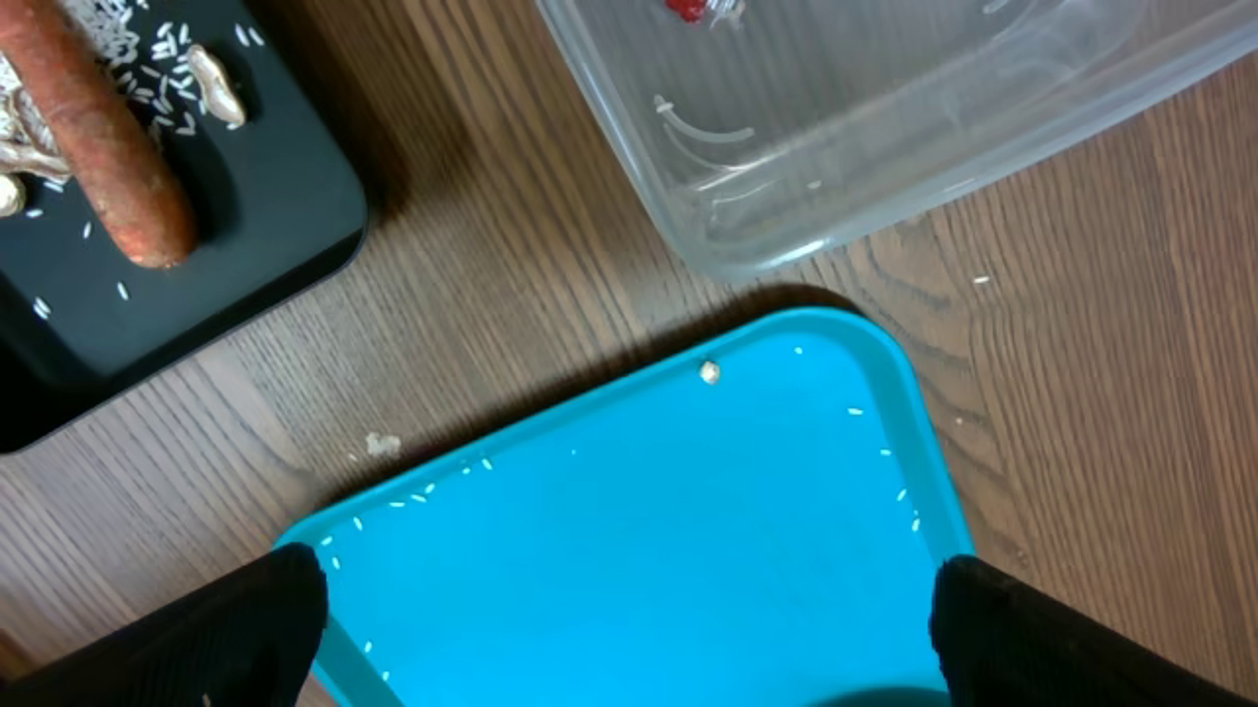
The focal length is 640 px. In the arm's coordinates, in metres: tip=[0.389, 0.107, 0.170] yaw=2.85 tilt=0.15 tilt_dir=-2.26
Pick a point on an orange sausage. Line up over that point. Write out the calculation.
Orange sausage: at (128, 183)
Where the gripper would land: (607, 302)
Gap right in the picture ≈ -0.163 m
Gap up in the picture ≈ 0.049 m
Picture right, in the arm's axes = (cos(yaw), sin(yaw)) = (cos(2.85), sin(2.85)) = (-0.958, 0.287)
Picture up, in the arm's axes = (-sin(yaw), cos(yaw)) = (-0.287, -0.958)
Move = gap right * picture right + gap up * picture up = -0.163 * (-0.958, 0.287) + 0.049 * (-0.287, -0.958) = (0.142, -0.094) m
Goal = tip + move = (0.389, 0.107) + (0.142, -0.094) = (0.531, 0.013) m
Length of the move = sqrt(0.142^2 + (-0.094)^2) = 0.170 m
Lined up before moving (within 0.02 m)? 0.170 >= 0.02, so no
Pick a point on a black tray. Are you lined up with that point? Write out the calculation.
Black tray: at (268, 177)
Where the gripper would land: (607, 302)
Gap right in the picture ≈ -0.128 m
Gap up in the picture ≈ 0.049 m
Picture right, in the arm's axes = (cos(yaw), sin(yaw)) = (cos(2.85), sin(2.85)) = (-0.958, 0.287)
Picture up, in the arm's axes = (-sin(yaw), cos(yaw)) = (-0.287, -0.958)
Move = gap right * picture right + gap up * picture up = -0.128 * (-0.958, 0.287) + 0.049 * (-0.287, -0.958) = (0.109, -0.084) m
Goal = tip + move = (0.389, 0.107) + (0.109, -0.084) = (0.498, 0.023) m
Length of the move = sqrt(0.109^2 + (-0.084)^2) = 0.138 m
Lined up (within 0.02 m)? 0.138 >= 0.02, so no
